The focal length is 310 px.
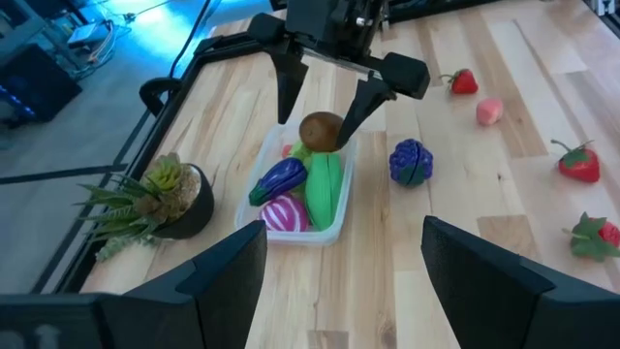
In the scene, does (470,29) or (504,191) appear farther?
(470,29)

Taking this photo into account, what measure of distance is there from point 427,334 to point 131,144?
2350mm

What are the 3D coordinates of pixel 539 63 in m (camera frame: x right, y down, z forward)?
(0.321, -0.163, 0.442)

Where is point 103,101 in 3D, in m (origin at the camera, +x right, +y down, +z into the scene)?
(-1.830, -0.669, 2.709)

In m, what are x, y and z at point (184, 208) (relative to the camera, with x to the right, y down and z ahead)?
(-0.153, 0.036, 0.371)

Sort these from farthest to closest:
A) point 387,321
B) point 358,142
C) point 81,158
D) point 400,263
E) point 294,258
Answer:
point 81,158
point 358,142
point 294,258
point 400,263
point 387,321

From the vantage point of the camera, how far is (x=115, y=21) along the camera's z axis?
3.861 meters

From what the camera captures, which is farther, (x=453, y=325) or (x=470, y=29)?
(x=470, y=29)

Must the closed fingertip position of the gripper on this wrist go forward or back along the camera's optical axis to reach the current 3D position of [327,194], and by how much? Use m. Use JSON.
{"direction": "forward", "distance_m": 0.236}

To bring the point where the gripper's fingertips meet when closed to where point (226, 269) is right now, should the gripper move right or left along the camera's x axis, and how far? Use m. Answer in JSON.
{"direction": "left", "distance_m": 0.030}

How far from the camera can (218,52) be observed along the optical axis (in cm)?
70.9

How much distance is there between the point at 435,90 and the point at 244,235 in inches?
17.67

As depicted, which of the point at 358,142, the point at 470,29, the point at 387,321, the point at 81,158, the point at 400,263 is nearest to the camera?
the point at 387,321

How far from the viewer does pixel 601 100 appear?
37.7 centimetres

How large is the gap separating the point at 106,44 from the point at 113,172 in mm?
2366

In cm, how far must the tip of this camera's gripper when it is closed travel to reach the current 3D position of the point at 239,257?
4.2

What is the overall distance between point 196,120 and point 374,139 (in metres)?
0.346

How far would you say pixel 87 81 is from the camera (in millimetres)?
3088

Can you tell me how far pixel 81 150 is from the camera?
7.502ft

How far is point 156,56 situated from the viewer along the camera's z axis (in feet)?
9.848

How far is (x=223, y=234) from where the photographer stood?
0.407 m

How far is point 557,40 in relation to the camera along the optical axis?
461 millimetres

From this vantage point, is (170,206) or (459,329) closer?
(459,329)

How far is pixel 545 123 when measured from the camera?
37.8cm

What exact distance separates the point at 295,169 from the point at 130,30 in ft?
14.317

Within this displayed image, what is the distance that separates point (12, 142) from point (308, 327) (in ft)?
11.564

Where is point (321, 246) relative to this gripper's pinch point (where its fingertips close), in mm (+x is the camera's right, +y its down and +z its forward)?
(-1, 59, 249)
